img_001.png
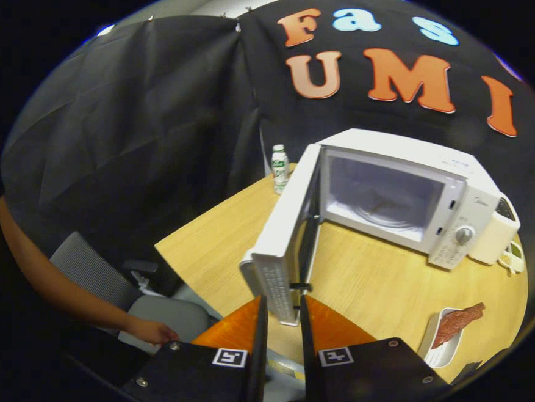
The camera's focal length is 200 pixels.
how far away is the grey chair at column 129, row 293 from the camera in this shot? 680 mm
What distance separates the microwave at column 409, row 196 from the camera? 513 mm
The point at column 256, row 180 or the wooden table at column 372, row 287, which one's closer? The wooden table at column 372, row 287
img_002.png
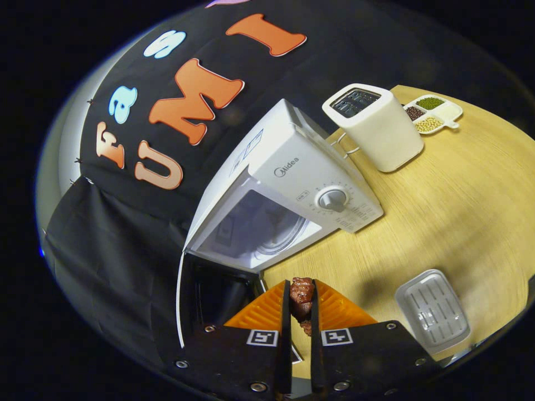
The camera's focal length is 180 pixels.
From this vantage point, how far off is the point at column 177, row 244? 1010 mm
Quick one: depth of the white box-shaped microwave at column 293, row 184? 218 mm
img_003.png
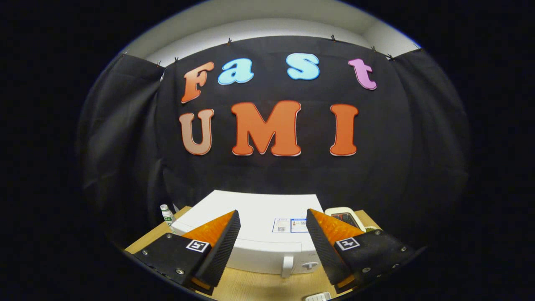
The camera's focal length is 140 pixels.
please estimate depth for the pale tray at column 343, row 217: 399 mm
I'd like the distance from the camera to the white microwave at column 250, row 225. 289 mm
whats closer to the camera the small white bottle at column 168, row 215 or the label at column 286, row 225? The label
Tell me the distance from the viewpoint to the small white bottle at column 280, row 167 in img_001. 671 mm
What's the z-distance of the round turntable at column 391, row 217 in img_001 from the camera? 459 mm
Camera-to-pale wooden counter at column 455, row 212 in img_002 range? 167 mm
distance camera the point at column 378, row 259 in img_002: 250 mm
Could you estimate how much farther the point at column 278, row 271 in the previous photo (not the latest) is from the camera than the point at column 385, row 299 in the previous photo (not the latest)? 230 mm
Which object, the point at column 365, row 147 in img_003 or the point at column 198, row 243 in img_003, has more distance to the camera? The point at column 365, row 147 in img_003
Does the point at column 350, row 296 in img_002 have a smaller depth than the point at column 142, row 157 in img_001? Yes
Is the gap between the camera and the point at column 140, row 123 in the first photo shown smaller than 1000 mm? Yes
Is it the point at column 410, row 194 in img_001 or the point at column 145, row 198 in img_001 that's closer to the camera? The point at column 410, row 194 in img_001
